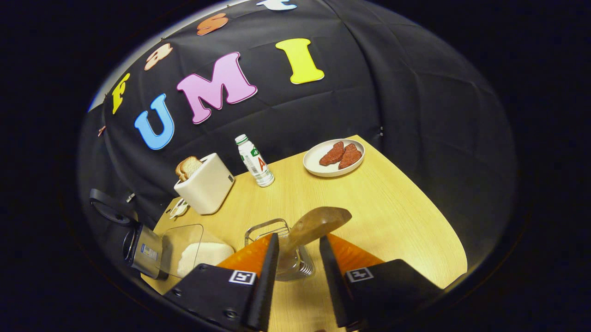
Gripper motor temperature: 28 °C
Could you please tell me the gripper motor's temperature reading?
The gripper motor's temperature reads 28 °C.
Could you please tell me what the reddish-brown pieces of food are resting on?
A white plate
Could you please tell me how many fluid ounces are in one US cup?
There are 8 US fluid ounces in one US cup.
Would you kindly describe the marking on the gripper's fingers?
Each finger has a small black-and-white square marker on it.
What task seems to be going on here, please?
The gripper seems to be handling a utensil over a table set with food and kitchen items.
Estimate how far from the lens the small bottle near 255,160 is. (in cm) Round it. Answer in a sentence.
The estimated depth of the small bottle near 255,160 from the camera is 43 centimetres.
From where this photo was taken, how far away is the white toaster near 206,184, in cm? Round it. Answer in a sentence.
From the viewpoint of this photo, the white toaster near 206,184 is 43 centimetres away.
